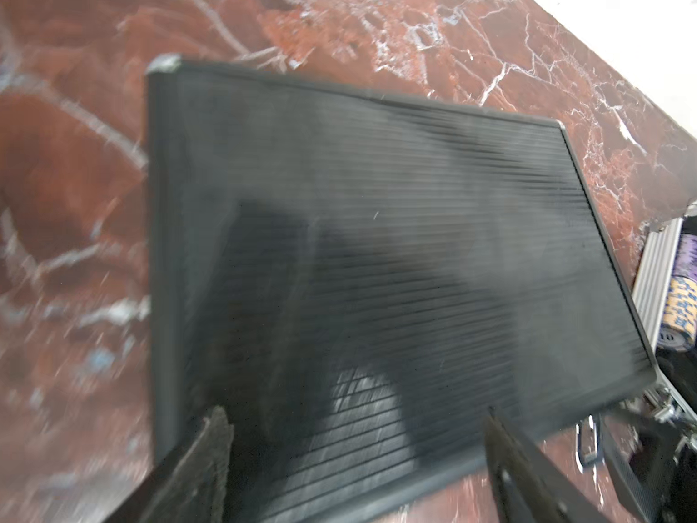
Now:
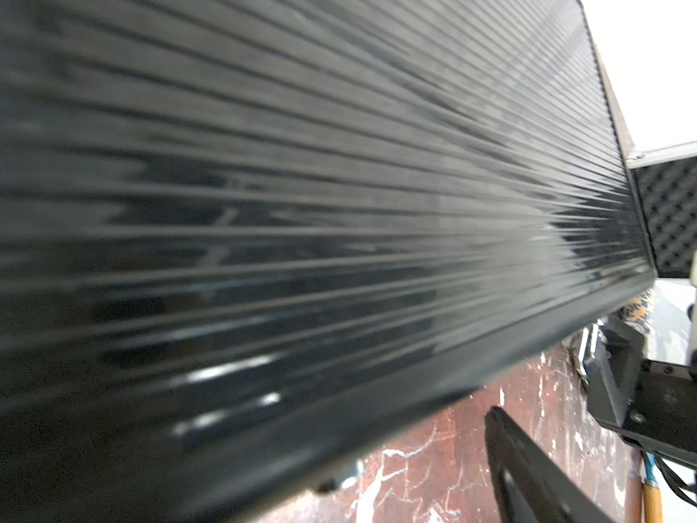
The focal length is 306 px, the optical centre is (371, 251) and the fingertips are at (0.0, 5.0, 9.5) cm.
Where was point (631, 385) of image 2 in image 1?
[665, 485]
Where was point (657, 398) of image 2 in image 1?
[694, 500]
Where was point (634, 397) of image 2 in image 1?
[669, 495]
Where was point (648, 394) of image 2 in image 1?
[685, 494]
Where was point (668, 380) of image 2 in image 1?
out of view
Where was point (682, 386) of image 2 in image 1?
out of view
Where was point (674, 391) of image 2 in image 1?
out of view
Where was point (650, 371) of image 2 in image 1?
[696, 468]
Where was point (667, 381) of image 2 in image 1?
out of view
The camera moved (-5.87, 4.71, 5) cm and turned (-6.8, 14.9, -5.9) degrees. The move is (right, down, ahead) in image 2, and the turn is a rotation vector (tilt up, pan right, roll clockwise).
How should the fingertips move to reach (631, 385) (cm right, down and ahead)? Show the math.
Match in image 1: (665, 485)
Lens distortion: small
With the camera's turn undone = (665, 485) rotated by (6.8, -14.9, 5.9) degrees = (510, 419)
Shift in x = 510 - 631 = -121 px
Pixels from centre = 510 - 371 = 139 px
Depth = (focal length * move right - pixels from centre * move ahead) / shift = (306 * (-5.87) - 139 * 5) / (-121) = (-1796.22 - 695) / (-121) = -2491.22 / (-121) = 20.6 cm
Right of the camera: about 17.6 cm
Down from the camera: about 8.5 cm
From the fingertips = (right, down, depth) - fingertips = (17.6, 8.5, 20.6) - (0.0, 5.0, 9.5) = (17.6, 3.5, 11.1) cm
Between the fingers? no
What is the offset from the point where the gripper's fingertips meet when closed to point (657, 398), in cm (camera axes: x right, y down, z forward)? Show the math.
Match in image 1: (694, 500)
Lens distortion: small
With the camera's turn undone = (694, 500) rotated by (6.8, -14.9, 5.9) degrees = (526, 428)
Shift in x = 526 - 657 = -131 px
Pixels from centre = 526 - 371 = 155 px
Depth = (focal length * move right - pixels from centre * move ahead) / shift = (306 * (-5.87) - 155 * 5) / (-131) = (-1796.22 - 775) / (-131) = -2571.22 / (-131) = 19.6 cm
Right of the camera: about 18.4 cm
Down from the camera: about 8.9 cm
From the fingertips = (right, down, depth) - fingertips = (18.4, 8.9, 19.6) - (0.0, 5.0, 9.5) = (18.4, 3.9, 10.1) cm
Between the fingers? no
